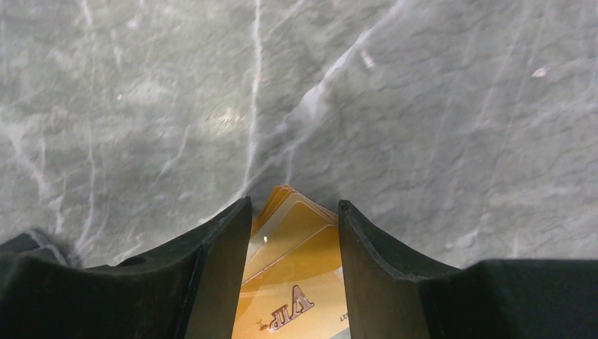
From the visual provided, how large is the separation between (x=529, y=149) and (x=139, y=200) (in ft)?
0.633

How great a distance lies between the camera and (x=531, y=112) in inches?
5.51

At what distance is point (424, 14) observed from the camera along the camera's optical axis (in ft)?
0.428

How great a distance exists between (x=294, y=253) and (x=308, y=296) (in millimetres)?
25

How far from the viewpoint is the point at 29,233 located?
156 millimetres

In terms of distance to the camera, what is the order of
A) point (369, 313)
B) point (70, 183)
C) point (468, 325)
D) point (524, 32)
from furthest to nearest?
point (70, 183)
point (524, 32)
point (369, 313)
point (468, 325)

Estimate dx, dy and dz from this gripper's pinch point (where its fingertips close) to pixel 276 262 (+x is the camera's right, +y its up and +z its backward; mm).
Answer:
(-8, -28, -2)

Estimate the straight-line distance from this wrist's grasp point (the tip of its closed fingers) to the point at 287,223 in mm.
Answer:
9

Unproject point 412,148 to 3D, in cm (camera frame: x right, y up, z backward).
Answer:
(5.1, 0.9, -14.5)

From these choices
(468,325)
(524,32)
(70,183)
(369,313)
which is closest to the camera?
(468,325)

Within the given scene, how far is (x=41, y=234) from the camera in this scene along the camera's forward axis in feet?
0.523

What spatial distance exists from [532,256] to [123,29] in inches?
8.96

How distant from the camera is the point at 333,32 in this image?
0.133m

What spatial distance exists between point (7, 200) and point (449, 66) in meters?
0.227

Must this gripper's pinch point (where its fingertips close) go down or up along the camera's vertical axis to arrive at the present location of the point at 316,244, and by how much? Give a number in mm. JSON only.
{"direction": "down", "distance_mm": 19}

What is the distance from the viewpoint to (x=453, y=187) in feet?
0.491

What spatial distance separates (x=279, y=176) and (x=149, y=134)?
65 mm

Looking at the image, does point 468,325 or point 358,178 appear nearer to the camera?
point 468,325

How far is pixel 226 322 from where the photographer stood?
0.103m

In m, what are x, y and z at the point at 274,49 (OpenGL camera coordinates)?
(-0.013, 0.052, -0.135)

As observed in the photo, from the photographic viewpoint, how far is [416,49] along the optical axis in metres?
0.134

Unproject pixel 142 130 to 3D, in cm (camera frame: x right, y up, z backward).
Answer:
(-7.7, 1.8, -14.5)

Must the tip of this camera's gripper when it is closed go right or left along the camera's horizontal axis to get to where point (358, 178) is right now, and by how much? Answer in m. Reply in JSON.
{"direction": "right", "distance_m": 0.032}

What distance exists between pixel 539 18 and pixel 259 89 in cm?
12.5

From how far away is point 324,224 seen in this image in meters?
0.148
